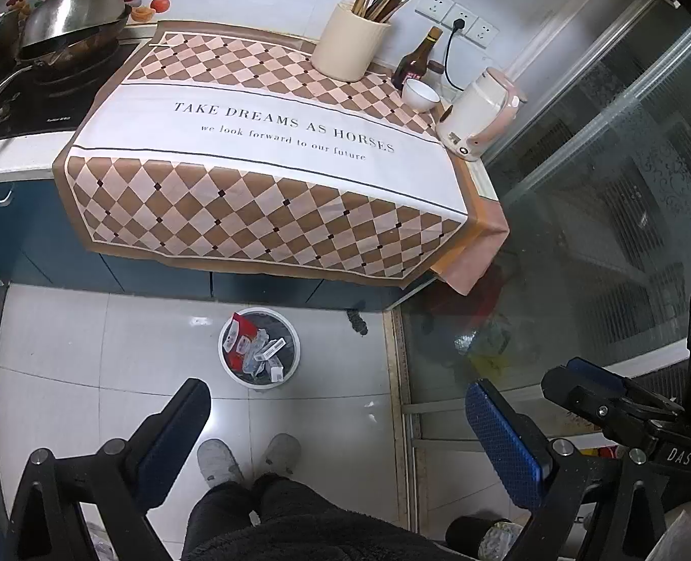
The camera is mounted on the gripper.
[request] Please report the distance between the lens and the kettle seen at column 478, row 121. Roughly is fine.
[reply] That's 63 centimeters.
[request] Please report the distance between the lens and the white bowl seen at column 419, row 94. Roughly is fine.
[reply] That's 72 centimeters.
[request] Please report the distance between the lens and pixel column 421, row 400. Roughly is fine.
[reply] That's 111 centimeters.
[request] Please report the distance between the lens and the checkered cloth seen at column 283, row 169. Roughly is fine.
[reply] That's 49 centimeters.
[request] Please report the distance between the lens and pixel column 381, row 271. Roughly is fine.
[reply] That's 75 centimeters.
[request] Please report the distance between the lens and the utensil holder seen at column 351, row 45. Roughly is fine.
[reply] That's 61 centimeters.
